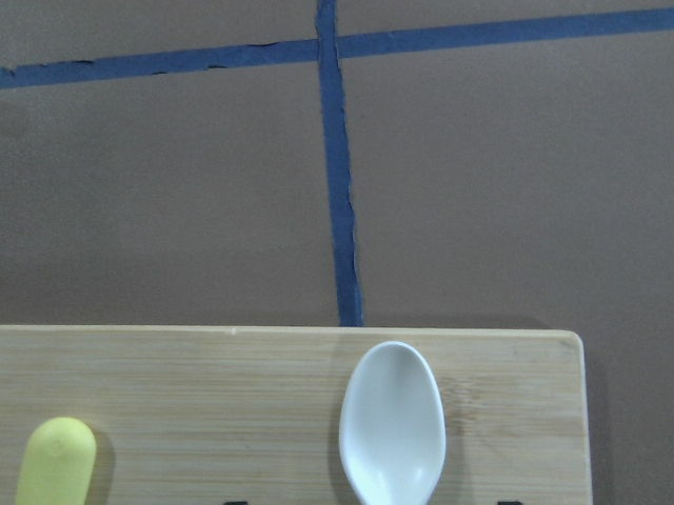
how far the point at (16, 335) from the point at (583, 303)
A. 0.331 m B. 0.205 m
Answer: B. 0.205 m
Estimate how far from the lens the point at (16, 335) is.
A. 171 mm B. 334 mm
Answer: A. 171 mm
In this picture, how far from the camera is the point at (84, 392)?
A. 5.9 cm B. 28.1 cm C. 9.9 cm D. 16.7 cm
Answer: D. 16.7 cm
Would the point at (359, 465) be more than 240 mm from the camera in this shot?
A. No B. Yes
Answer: A. No
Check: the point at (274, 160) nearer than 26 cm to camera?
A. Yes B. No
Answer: A. Yes
